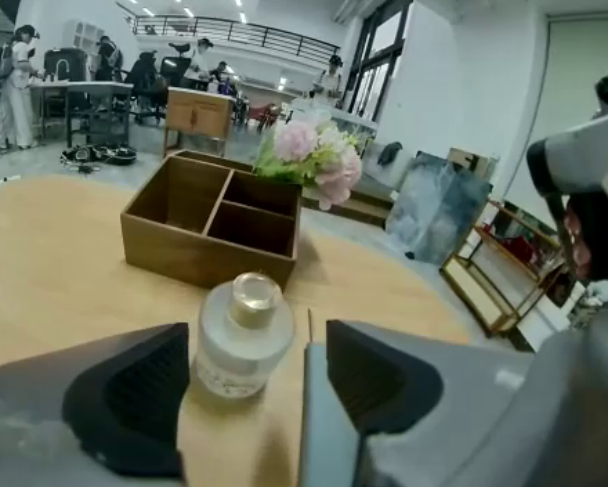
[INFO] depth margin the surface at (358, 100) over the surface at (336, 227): 264 cm.
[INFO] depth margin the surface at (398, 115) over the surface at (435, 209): 123 cm.
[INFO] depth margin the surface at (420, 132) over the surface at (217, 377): 212 cm.
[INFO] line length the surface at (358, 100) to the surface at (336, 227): 429 cm.
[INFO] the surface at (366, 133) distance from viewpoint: 273 cm.
